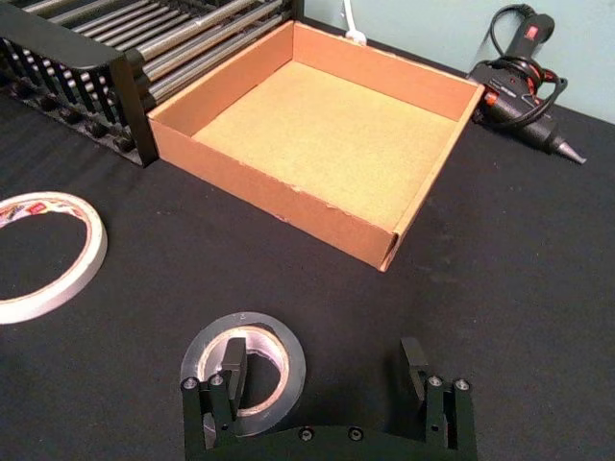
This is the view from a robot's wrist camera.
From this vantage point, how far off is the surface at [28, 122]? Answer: 319 millimeters from the camera.
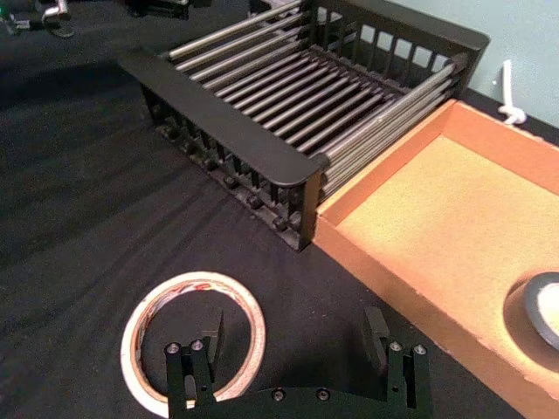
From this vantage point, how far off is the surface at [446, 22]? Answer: 323 millimeters from the camera.
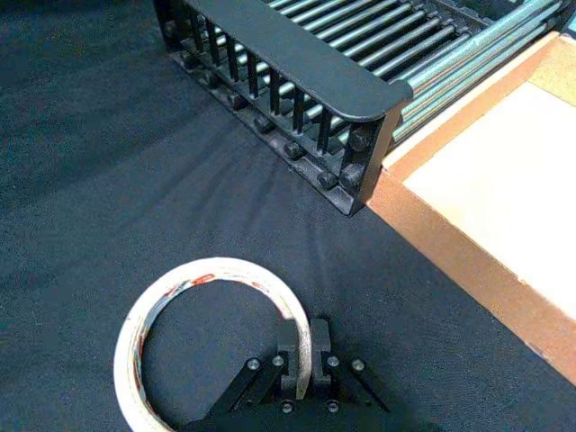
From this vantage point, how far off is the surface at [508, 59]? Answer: 233 millimeters from the camera.
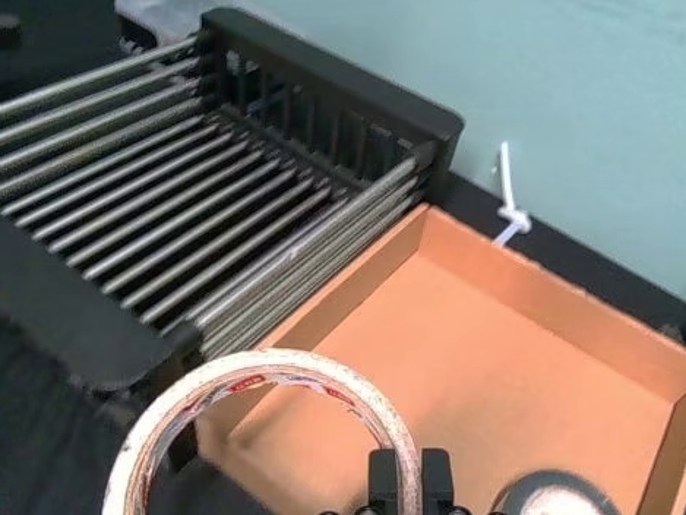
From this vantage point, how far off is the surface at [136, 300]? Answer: 327 millimeters from the camera.
